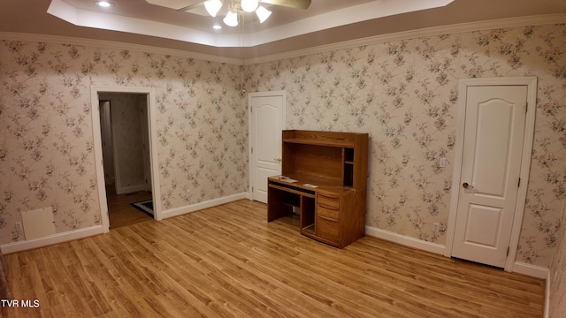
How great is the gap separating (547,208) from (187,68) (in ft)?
16.2

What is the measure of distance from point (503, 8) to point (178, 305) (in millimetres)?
3928

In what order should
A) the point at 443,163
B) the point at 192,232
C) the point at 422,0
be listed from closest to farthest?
the point at 422,0 → the point at 443,163 → the point at 192,232

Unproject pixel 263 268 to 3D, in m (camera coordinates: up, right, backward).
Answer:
(-1.20, -0.21, -3.26)

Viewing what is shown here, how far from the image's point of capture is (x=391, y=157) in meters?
3.80

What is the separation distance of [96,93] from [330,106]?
3194 millimetres

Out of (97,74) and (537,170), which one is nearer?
(537,170)

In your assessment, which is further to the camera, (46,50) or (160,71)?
(160,71)

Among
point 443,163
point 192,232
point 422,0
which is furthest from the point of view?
point 192,232

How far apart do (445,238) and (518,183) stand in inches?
37.9

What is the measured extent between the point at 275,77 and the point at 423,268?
3547 mm

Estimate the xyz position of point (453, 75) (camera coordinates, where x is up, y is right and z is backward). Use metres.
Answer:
(0.92, 1.87, -3.27)

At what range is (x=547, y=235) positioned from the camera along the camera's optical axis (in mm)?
2949

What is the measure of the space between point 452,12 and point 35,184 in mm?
5036

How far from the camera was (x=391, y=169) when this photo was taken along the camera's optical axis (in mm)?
3818

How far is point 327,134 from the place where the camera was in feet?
13.9

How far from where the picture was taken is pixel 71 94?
3781 mm

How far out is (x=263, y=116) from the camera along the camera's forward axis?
5.32 meters

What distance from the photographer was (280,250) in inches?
145

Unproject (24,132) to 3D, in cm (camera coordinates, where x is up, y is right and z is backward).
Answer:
(31, -308, -354)

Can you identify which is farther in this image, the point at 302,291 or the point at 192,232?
the point at 192,232

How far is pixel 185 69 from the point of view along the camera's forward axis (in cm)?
473

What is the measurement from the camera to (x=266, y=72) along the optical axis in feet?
16.9
